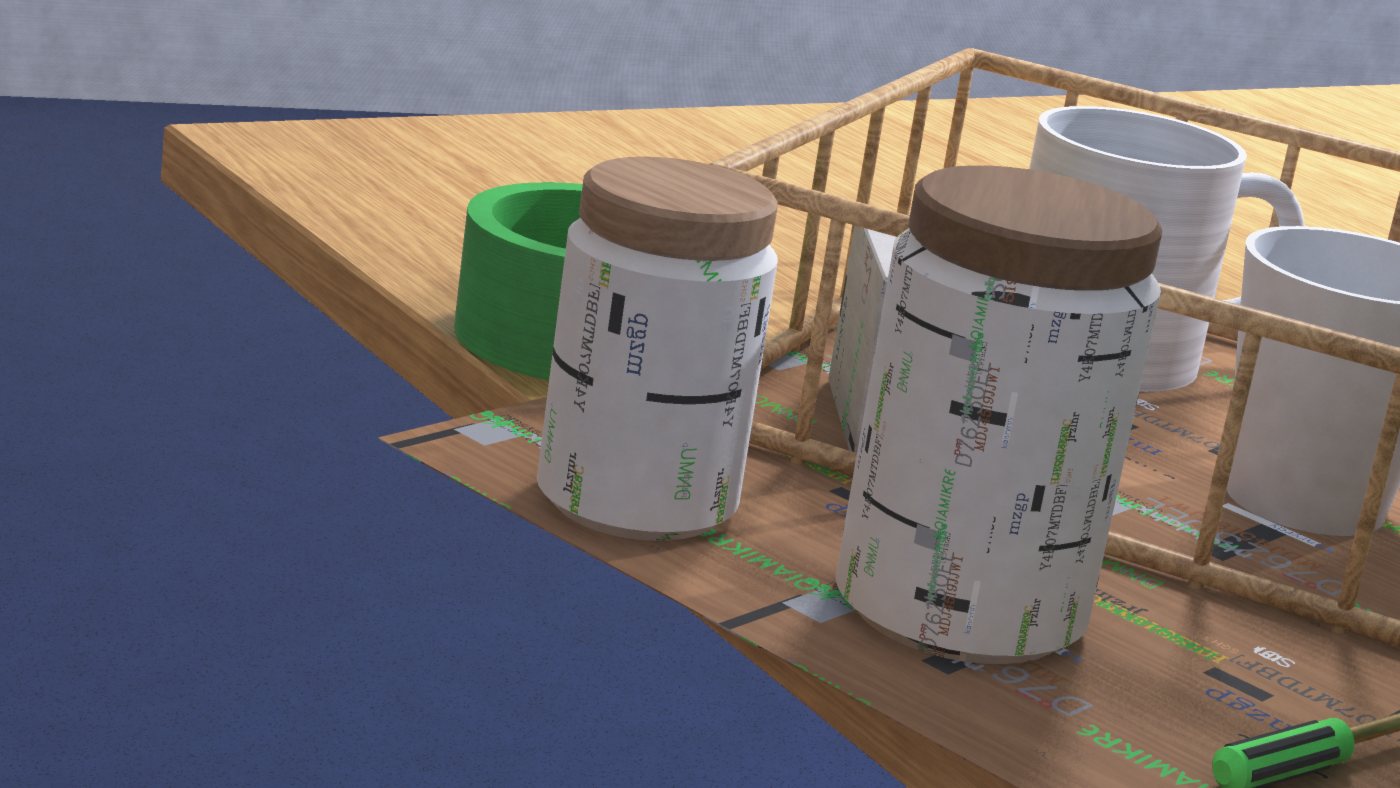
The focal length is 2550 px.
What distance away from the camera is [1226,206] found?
1000 millimetres

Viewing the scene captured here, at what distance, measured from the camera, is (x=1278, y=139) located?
3.449 ft

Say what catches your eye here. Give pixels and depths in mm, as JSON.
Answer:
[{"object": "cup", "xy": [1311, 393], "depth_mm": 877}]

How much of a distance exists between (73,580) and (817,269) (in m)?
1.696

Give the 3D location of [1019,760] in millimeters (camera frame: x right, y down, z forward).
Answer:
(89, 102, 713)

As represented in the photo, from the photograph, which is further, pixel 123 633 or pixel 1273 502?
pixel 123 633

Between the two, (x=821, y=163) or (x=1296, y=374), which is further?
(x=821, y=163)

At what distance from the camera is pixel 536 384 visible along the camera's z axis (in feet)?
3.052

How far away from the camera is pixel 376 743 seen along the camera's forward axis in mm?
2407

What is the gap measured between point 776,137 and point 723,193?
0.128 m

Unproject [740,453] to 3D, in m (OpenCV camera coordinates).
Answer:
(0.013, 0.019, 0.818)

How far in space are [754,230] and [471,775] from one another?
1658 millimetres

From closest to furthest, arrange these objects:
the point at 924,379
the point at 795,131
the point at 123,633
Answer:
the point at 924,379, the point at 795,131, the point at 123,633

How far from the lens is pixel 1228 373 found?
104.8cm

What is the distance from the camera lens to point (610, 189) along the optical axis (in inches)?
30.91

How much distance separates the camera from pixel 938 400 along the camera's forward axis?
0.737 m

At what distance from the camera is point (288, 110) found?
14.278ft

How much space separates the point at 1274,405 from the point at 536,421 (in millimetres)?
257
